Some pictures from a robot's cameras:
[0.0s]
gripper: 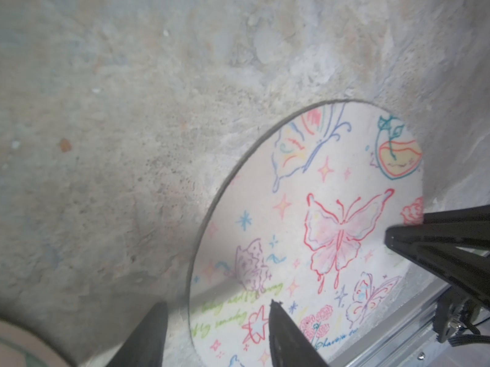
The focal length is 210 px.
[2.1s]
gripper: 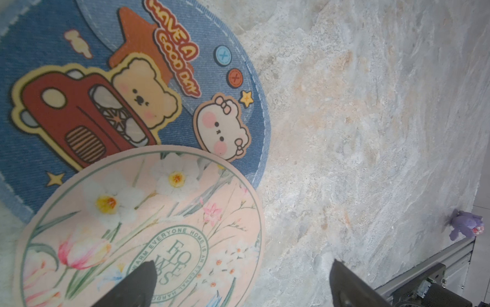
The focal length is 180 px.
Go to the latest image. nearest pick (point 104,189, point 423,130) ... point 104,189
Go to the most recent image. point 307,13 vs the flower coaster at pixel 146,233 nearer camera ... the flower coaster at pixel 146,233
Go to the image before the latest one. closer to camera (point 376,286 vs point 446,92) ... point 446,92
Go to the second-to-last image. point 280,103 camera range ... 0.090 m
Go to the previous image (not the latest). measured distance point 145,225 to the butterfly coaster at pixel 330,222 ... 0.103 m
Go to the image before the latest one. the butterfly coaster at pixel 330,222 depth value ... 0.128 m
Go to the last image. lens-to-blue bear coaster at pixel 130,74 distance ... 0.120 m
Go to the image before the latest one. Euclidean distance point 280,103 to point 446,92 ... 0.125 m
